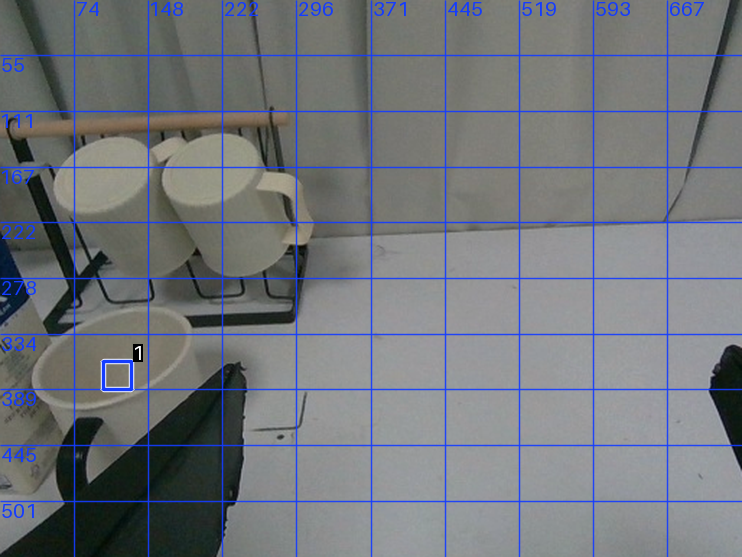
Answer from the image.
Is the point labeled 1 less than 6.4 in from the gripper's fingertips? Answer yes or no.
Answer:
No.
